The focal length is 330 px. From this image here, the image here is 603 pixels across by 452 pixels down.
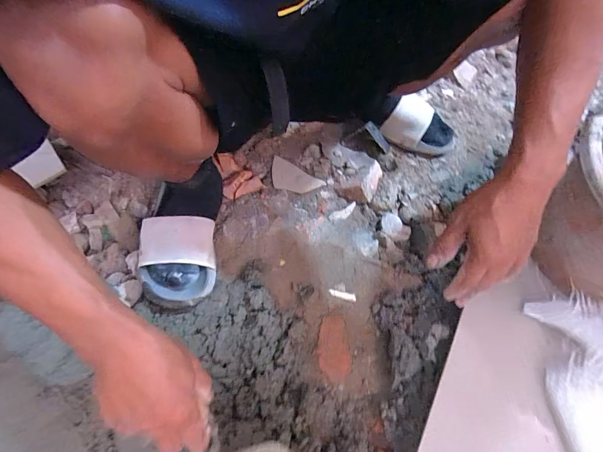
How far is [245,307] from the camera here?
49.1cm

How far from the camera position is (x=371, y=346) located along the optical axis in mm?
473

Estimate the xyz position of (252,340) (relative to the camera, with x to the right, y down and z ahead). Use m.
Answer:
(-0.070, 0.162, 0.470)

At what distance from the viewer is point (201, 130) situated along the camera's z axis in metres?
0.319

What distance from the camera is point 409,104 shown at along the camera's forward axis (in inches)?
27.63

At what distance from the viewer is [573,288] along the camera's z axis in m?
0.420

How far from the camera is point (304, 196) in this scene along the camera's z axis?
0.617 metres

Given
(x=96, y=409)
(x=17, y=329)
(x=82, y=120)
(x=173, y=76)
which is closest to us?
(x=82, y=120)

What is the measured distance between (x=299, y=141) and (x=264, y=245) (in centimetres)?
25.0

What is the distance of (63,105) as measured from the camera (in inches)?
8.50

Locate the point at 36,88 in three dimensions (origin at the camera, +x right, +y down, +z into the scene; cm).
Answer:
(-16.8, -8.7, 21.1)

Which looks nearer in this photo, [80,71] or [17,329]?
[80,71]

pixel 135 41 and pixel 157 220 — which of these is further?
pixel 157 220

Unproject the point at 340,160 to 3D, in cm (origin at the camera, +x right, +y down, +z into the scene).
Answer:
(7.6, -12.6, 64.4)

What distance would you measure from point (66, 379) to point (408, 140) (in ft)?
2.186

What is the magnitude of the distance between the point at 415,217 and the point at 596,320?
269mm

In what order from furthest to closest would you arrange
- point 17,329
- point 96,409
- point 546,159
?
point 17,329 > point 96,409 > point 546,159

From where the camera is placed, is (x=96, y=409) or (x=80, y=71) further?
(x=96, y=409)

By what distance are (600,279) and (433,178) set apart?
11.93 inches

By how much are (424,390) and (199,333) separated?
312mm

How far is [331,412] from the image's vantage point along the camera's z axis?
0.428 meters

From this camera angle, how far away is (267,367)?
0.436 metres

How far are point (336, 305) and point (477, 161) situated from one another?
398 mm
